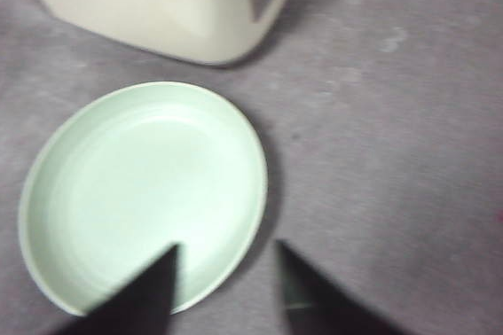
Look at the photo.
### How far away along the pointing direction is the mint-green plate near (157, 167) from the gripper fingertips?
21.9 cm

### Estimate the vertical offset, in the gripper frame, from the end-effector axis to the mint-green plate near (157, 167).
6.2 cm down

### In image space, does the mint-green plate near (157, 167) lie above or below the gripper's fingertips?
above

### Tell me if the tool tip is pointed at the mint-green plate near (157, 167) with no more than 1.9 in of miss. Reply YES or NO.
NO

